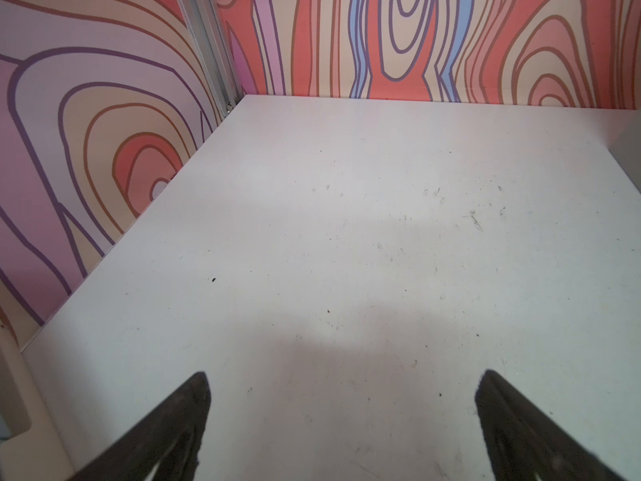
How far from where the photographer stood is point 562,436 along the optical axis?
0.200 feet

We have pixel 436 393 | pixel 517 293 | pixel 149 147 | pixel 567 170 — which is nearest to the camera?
pixel 436 393

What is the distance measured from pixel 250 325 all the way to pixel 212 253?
0.250ft

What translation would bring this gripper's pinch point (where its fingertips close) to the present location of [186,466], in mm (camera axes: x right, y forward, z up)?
(-47, -9, -15)

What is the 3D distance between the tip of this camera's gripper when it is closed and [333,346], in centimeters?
8.0

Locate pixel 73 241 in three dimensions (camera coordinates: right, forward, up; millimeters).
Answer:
(-241, 286, -1)

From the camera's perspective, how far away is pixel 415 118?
330 millimetres

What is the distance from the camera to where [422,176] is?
0.863 ft

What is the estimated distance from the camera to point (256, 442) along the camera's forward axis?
0.487ft

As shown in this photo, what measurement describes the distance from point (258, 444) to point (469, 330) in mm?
139

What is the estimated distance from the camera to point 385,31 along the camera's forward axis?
13.71 inches

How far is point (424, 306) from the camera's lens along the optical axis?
181 millimetres

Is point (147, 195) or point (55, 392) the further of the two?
point (147, 195)

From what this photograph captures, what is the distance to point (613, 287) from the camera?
17.0 cm

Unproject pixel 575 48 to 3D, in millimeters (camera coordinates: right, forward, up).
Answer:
(318, 303, 222)

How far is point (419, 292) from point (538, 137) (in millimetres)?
244

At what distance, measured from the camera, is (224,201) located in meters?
0.274

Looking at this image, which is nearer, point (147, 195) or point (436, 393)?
point (436, 393)

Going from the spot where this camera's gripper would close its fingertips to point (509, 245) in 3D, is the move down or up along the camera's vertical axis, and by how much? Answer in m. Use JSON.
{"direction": "up", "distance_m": 0.046}

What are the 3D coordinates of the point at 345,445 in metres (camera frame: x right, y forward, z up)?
(0.014, 0.141, -0.100)

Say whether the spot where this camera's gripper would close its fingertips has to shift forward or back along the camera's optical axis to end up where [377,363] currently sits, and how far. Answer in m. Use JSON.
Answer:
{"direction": "forward", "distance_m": 0.068}

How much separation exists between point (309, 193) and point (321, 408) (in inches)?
6.91

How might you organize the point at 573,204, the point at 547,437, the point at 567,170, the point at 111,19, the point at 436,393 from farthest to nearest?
the point at 111,19, the point at 567,170, the point at 573,204, the point at 436,393, the point at 547,437

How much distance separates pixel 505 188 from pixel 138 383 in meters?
0.320

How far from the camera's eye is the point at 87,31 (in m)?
0.273

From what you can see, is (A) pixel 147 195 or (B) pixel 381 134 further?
(A) pixel 147 195

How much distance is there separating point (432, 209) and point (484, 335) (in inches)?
4.29
